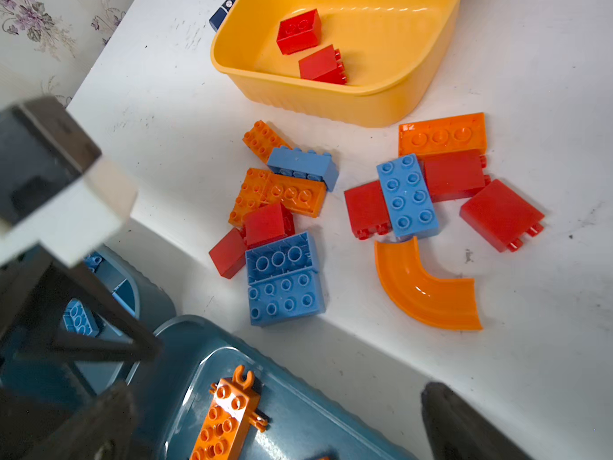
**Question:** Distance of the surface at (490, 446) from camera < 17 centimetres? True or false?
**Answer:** true

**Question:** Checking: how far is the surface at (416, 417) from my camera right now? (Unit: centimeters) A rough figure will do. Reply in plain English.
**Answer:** The distance between the lens and the surface at (416, 417) is 22 centimetres.

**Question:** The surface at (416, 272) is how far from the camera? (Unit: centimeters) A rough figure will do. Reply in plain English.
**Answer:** The surface at (416, 272) sits 23 centimetres from the camera.

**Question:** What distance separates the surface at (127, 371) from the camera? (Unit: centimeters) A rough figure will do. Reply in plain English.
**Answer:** The depth of the surface at (127, 371) is 24 centimetres.

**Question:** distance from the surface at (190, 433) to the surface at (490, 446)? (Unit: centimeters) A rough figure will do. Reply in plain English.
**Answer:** The real-world distance between the surface at (190, 433) and the surface at (490, 446) is approximately 27 centimetres.

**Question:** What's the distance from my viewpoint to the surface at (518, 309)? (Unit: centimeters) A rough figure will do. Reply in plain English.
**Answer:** The distance between the lens and the surface at (518, 309) is 22 centimetres.

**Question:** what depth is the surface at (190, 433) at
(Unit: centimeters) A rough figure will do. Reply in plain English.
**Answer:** The camera sees the surface at (190, 433) at a depth of 26 centimetres.

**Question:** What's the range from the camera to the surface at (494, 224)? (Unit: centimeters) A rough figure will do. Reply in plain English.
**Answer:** The camera is separated from the surface at (494, 224) by 23 centimetres.

